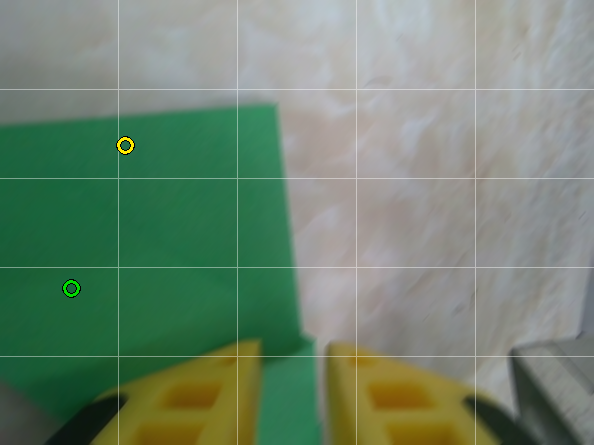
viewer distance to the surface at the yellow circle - 6.5 cm
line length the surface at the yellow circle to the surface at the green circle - 2.6 cm
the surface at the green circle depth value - 6.2 cm
